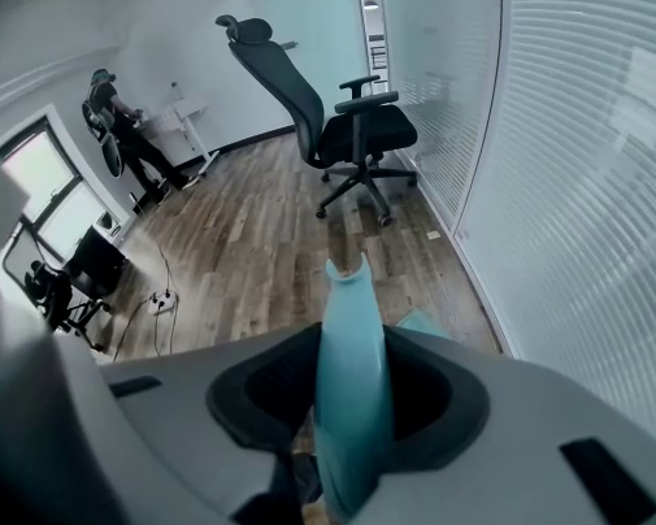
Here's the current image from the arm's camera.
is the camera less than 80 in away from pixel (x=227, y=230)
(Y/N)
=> Y
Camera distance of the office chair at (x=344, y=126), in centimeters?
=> 86.3 cm
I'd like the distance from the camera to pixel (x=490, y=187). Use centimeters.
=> 48.9 cm
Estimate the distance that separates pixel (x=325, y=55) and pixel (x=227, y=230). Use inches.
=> 83.7 in
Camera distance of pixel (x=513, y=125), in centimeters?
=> 29.6 cm
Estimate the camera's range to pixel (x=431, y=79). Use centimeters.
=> 57.7 cm
